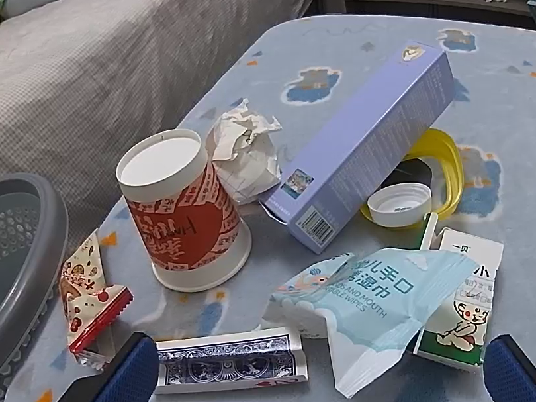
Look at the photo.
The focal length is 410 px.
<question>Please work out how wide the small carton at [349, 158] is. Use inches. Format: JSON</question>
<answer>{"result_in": 2.0}</answer>
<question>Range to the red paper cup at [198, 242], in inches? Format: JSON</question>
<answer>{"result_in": 8.8}</answer>
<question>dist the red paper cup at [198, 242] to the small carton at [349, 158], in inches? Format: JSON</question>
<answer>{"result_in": 3.9}</answer>
